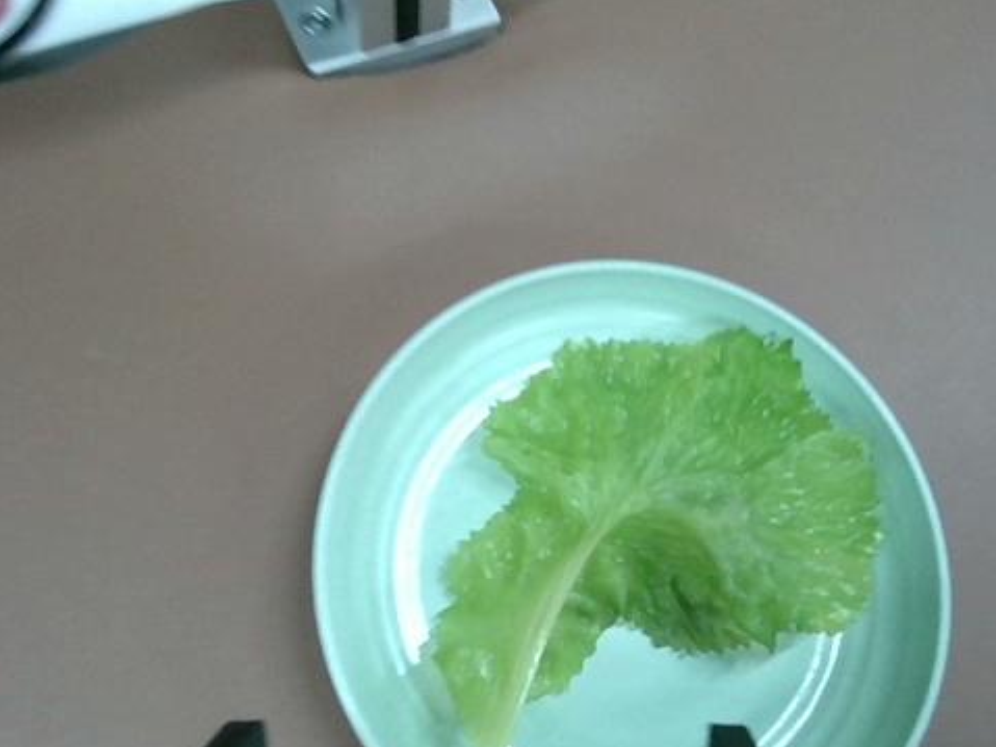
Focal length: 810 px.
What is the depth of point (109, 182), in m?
0.281
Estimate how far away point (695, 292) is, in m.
0.272
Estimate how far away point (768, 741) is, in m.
0.250
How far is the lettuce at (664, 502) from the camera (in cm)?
25.4
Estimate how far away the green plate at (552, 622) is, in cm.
25.3
